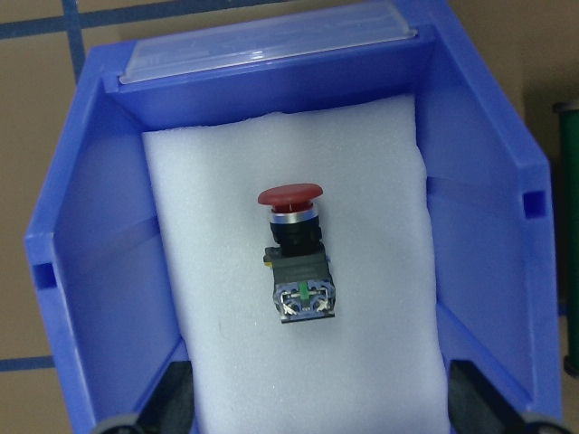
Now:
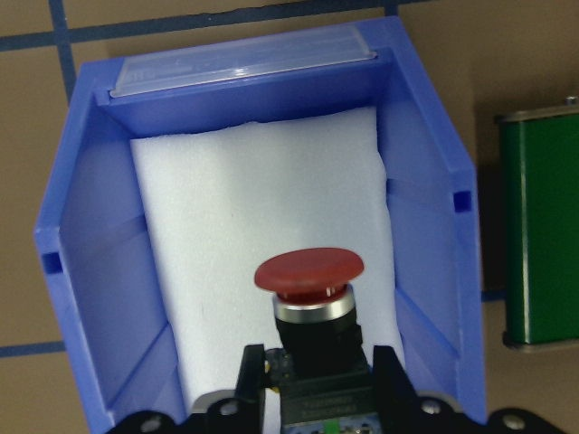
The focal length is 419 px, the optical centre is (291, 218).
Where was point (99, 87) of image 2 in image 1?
[107, 72]
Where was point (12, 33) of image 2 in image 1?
[17, 19]
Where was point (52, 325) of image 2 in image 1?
hidden
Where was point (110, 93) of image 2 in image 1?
[120, 79]
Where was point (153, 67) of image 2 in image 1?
[165, 51]
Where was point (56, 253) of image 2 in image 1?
[49, 264]
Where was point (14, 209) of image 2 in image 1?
[21, 209]
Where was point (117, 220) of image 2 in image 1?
[124, 222]
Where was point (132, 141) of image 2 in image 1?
[144, 134]
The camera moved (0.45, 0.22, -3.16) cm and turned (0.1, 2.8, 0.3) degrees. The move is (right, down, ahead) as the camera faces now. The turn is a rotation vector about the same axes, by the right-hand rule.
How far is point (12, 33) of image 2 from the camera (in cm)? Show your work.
Match in image 1: (17, 19)
Lens distortion: small
With the camera's turn undone = (17, 19) rotated by (-0.1, -2.8, -0.3) degrees = (-14, 15)
Parallax in x = -14 - 12 = -26 px
Pixels from centre = -14 - 291 = -305 px
Depth = (focal length * move right - pixels from centre * move ahead) / parallax = (419 * 0.45 - (-305) * (-3.16)) / (-26) = (188.55 - 963.8) / (-26) = -775.25 / (-26) = 29.8 cm
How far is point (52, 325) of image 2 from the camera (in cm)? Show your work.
Match in image 1: hidden, so can't triangulate
Estimated depth: about 34.0 cm
